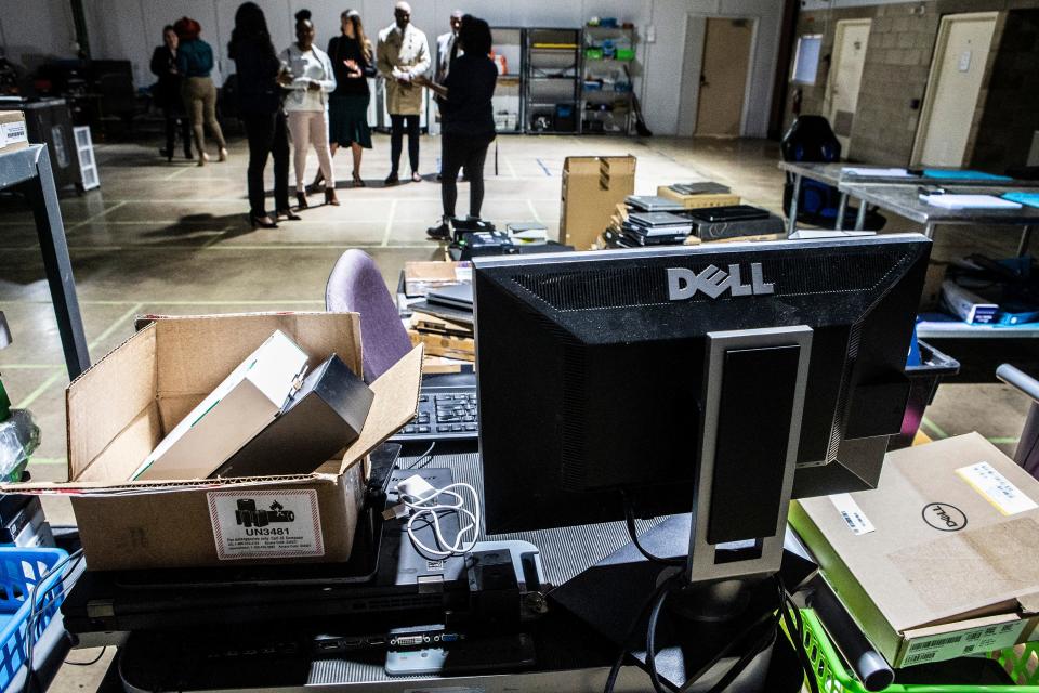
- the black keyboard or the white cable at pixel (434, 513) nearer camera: the white cable
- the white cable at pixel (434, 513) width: 9.4 centimetres
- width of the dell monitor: 41.4 centimetres
